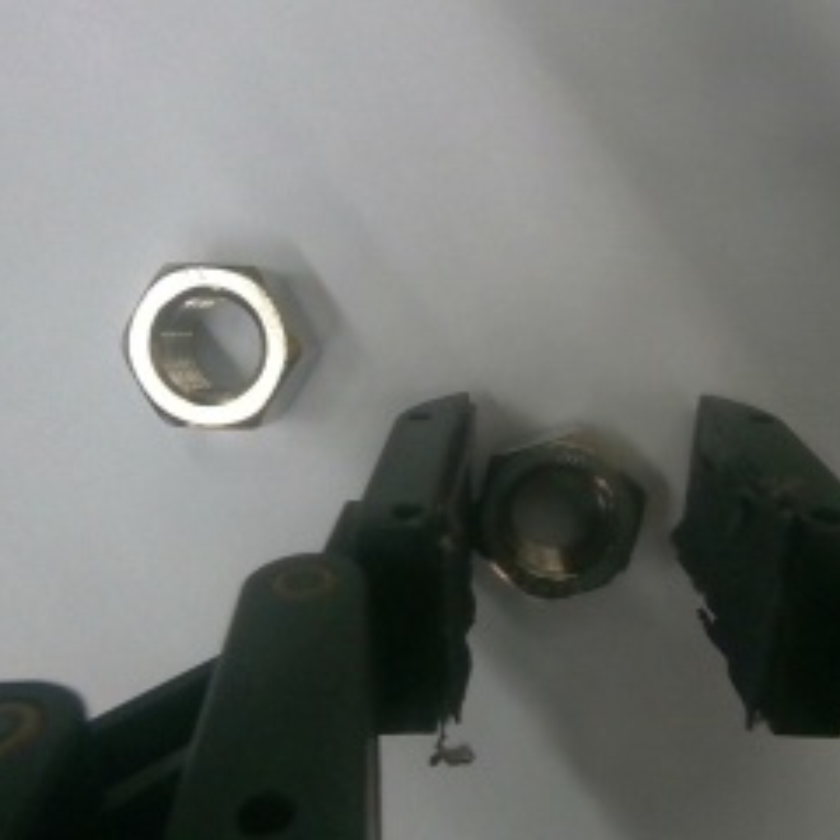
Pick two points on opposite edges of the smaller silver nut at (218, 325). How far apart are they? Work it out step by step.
Physical size ≈ 2.0 cm
Edge pixels: (218, 267), (218, 425)
Size in the image = 425 - 267 = 158 px
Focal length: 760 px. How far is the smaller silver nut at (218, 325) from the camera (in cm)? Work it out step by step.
Distance from the camera = focal length · physical size / size in the image = 760 · 2.0 / 158 = 9.6 cm
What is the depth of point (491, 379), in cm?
11.0
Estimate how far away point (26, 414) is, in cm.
11.0
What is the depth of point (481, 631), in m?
0.115
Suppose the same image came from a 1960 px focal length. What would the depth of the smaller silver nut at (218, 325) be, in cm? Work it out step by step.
Distance from the camera = focal length · physical size / size in the image = 1960 · 2.0 / 158 = 24.8 cm
